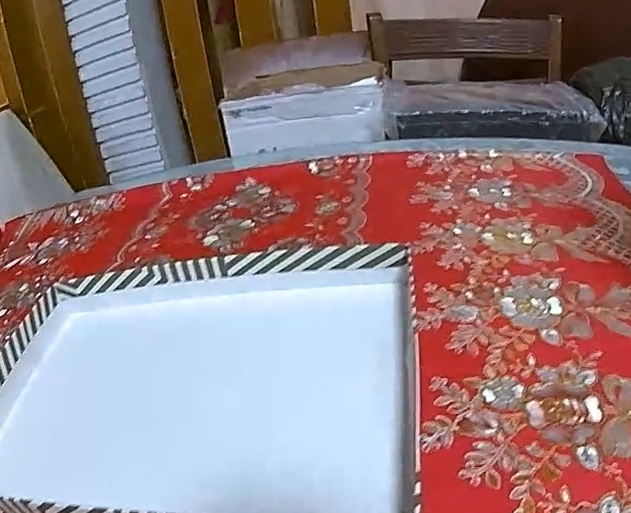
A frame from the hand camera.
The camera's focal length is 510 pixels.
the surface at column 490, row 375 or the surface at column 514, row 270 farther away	surface at column 514, row 270
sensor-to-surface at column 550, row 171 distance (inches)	22.0
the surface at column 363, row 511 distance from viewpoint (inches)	8.9
